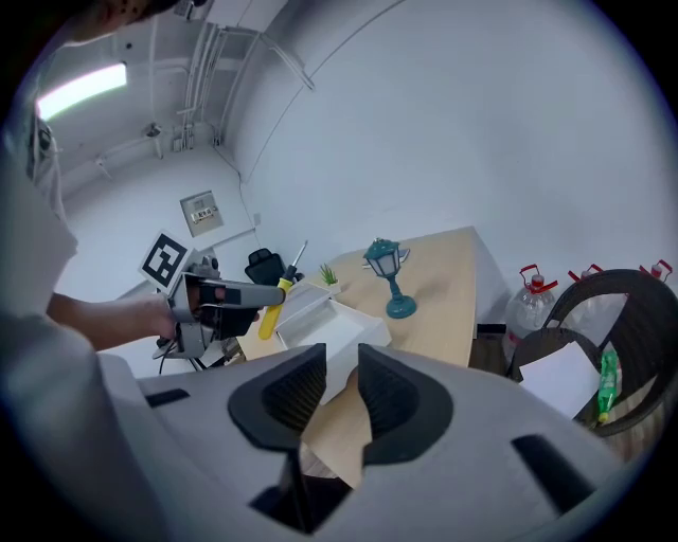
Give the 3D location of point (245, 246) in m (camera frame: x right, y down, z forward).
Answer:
(-1.402, -0.305, 2.139)

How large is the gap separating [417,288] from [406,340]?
19.4cm

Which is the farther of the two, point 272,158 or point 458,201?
point 272,158

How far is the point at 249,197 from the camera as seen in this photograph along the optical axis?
2084 millimetres

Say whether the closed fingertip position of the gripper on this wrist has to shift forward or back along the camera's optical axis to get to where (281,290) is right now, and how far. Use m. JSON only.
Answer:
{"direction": "forward", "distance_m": 0.105}

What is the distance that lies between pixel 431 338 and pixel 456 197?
0.761 m

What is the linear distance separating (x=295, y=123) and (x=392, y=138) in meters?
0.892

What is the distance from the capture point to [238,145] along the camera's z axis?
171.0cm

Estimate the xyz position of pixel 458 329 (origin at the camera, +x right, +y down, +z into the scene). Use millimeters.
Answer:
(220, 118, 248)

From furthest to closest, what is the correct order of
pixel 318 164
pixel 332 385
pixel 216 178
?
pixel 216 178 → pixel 318 164 → pixel 332 385

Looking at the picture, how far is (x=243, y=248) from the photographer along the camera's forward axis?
2.118m

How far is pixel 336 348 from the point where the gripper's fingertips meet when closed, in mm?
258

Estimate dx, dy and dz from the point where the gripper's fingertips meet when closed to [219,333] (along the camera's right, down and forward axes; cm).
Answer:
(-17.1, 4.6, 8.6)

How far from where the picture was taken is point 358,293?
1.852ft

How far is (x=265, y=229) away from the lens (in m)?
2.159

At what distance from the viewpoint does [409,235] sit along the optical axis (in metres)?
0.935

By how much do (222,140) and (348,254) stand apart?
2.784 m

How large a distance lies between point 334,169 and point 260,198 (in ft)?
4.417

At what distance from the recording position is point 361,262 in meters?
0.913

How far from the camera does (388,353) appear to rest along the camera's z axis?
9.0 centimetres

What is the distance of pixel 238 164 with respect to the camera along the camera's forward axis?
1.918m

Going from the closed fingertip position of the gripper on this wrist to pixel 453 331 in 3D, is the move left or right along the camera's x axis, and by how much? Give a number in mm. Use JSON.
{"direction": "right", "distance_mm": 218}

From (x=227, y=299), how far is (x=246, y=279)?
2.307 metres

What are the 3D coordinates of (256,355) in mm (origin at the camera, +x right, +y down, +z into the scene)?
(-263, 279, 432)

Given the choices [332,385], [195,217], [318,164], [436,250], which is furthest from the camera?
[195,217]

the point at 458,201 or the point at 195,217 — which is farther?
the point at 195,217

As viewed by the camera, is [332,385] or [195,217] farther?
[195,217]
